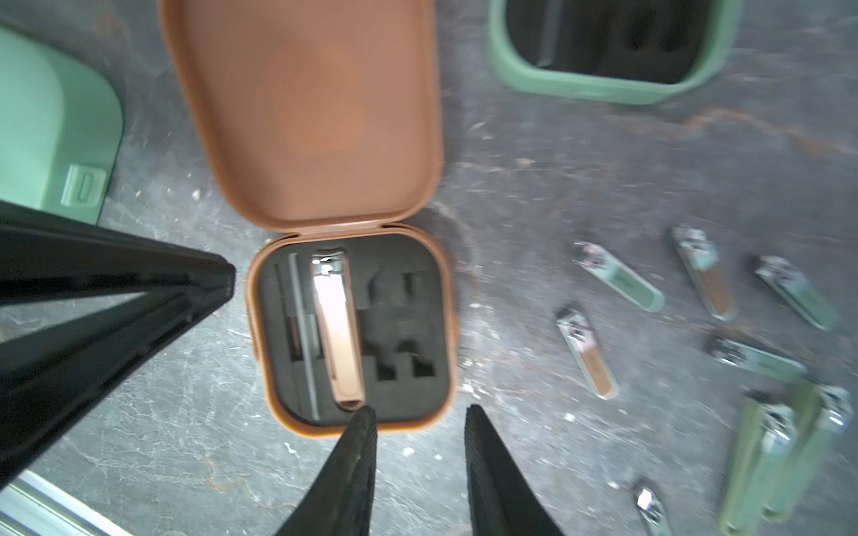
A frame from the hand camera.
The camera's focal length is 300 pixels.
The black foam insert at (394, 270), the brown case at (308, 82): which is nearer to the fingertips?
Answer:
black foam insert
The seated large clipper at (332, 282), the small clipper at (594, 259): which is nearer to the fingertips?
Answer:
seated large clipper
